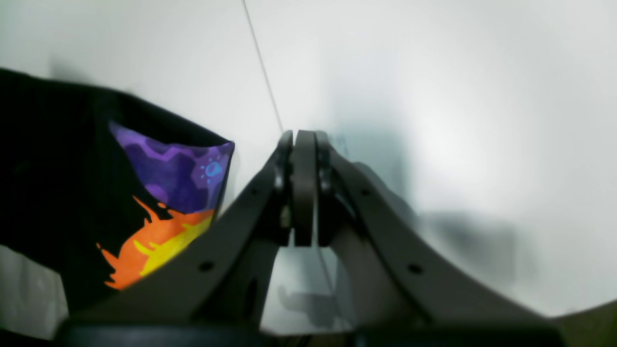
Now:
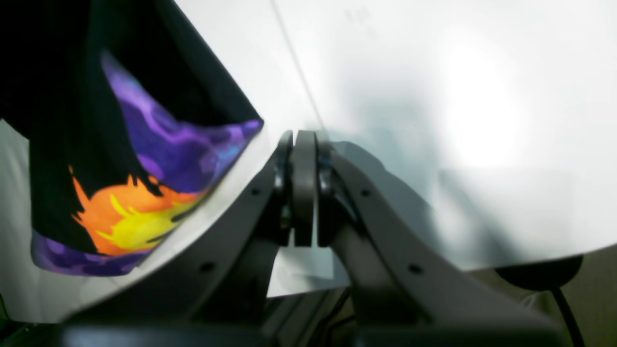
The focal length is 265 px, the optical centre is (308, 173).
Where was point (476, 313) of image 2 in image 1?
on the gripper
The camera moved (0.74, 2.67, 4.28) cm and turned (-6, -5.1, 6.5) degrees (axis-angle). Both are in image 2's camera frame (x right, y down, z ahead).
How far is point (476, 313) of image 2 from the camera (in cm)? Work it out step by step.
Same point in image 1: it moves with the camera, so can't triangulate
Depth by eye ≈ 4.7 cm
